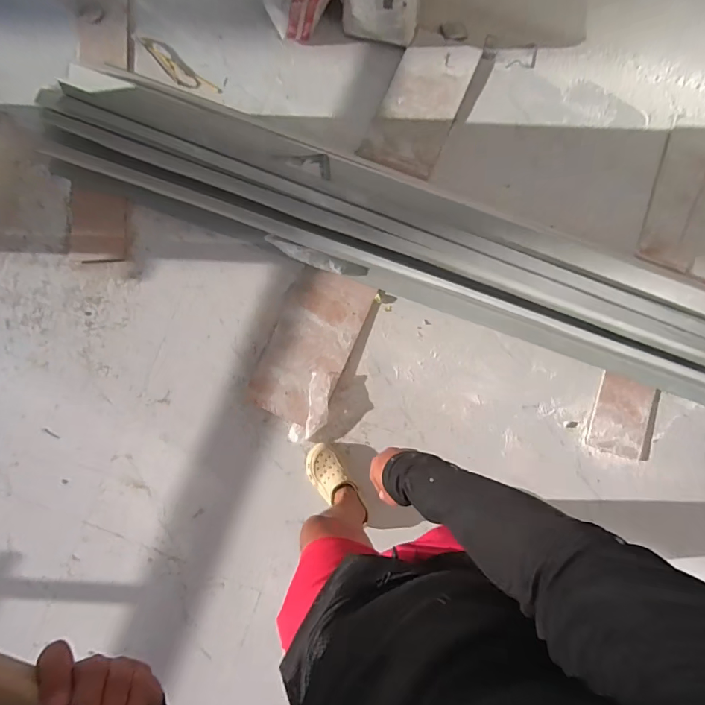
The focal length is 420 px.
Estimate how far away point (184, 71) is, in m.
1.522
